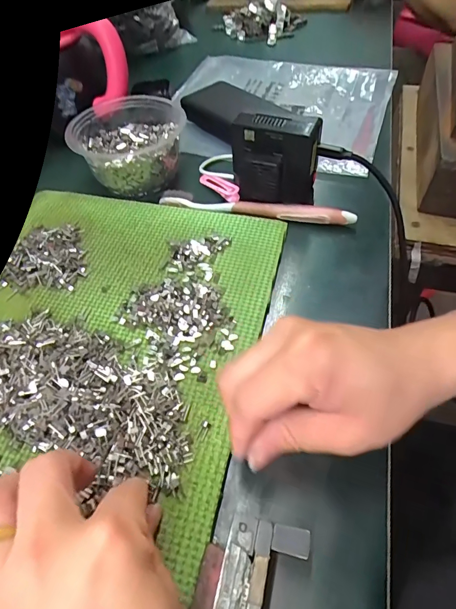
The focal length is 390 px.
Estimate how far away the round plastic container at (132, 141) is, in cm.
40.8
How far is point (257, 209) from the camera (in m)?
0.360
